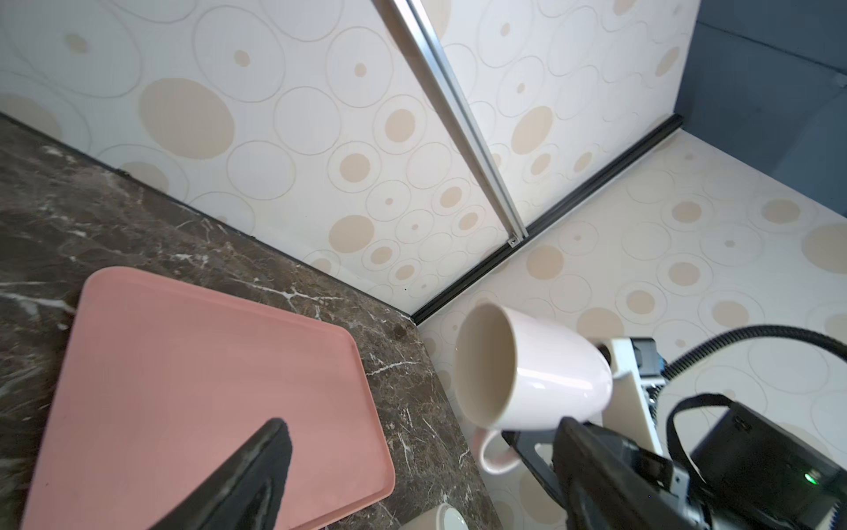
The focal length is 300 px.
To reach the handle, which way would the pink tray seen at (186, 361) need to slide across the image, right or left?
Right.
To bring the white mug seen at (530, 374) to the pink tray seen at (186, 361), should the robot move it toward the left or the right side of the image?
Left.
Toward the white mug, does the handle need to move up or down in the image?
Up.
